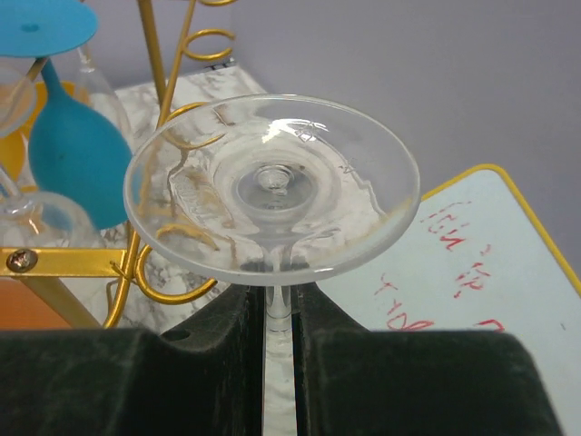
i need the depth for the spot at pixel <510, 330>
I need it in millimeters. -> About 309 millimeters
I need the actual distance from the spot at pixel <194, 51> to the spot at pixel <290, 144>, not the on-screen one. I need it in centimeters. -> About 80.2 centimeters
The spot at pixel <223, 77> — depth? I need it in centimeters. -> About 77.4 centimeters
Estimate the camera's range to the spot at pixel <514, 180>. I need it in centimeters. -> About 40.5 centimeters
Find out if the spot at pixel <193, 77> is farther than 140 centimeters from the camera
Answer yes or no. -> No
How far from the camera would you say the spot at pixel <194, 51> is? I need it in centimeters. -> About 78.8 centimeters
